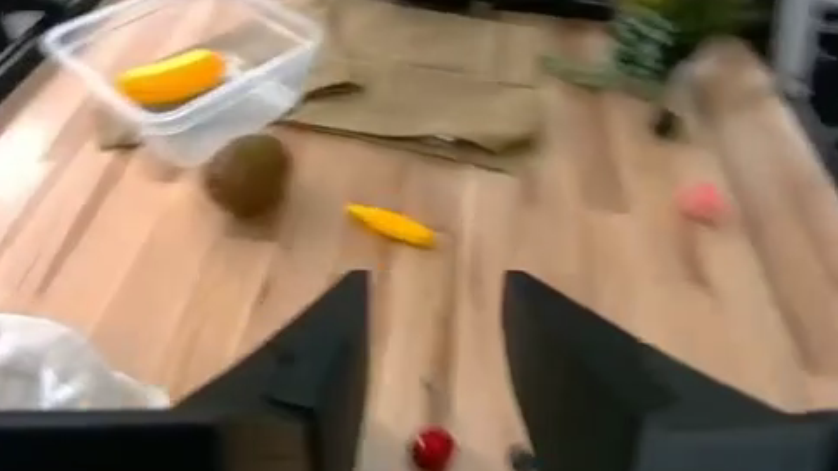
In the camera image, with column numbers increasing leftward, does the brown kiwi-like ball seen at [246, 170] have a smaller or larger column number than the gripper?
[A] smaller
[B] larger
B
To swap the brown kiwi-like ball seen at [246, 170] and the yellow toy banana seen at [393, 224], which way should someone at the camera slide the brown kiwi-like ball seen at [246, 170], right or left?
[A] left
[B] right
B
